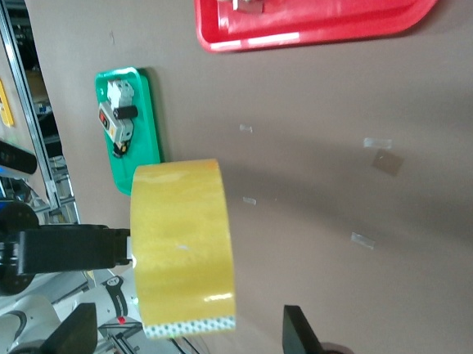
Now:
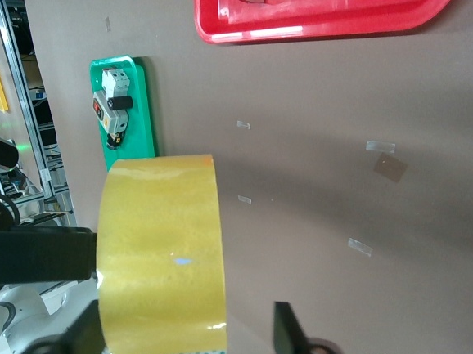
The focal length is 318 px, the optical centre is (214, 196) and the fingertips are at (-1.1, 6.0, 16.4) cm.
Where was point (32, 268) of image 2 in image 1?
[68, 259]
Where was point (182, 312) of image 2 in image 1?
[200, 285]
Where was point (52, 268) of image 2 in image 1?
[85, 259]
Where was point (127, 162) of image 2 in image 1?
[146, 167]
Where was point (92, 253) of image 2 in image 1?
[117, 245]
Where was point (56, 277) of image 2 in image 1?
[88, 266]
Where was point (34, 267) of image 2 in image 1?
[70, 258]
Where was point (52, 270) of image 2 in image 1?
[85, 260]
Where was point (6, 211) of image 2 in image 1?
[32, 213]
